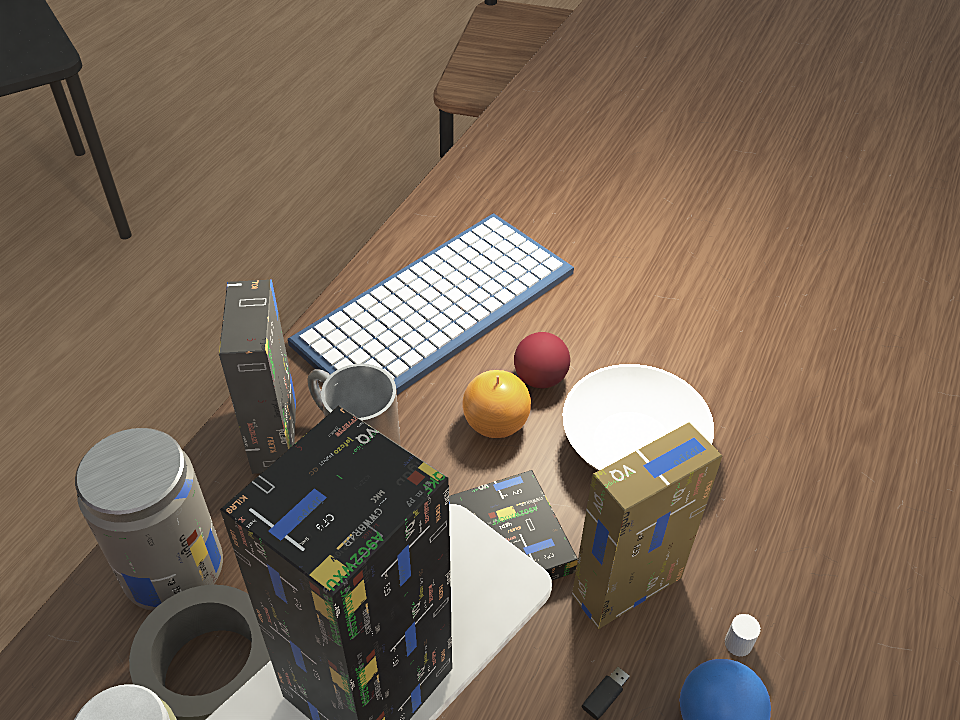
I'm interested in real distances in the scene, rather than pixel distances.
how far apart pixel (663, 122) and pixel (511, 318)
Reply in plain English.
Just about 43.0 centimetres.

Say how far the bowl at (629, 411) is from the plug at (605, 693). Reply in plain English.
Close to 29.3 centimetres.

In this picture, how far from the camera is the plug at (605, 693)? Reply in plain English.
Roughly 75.8 centimetres.

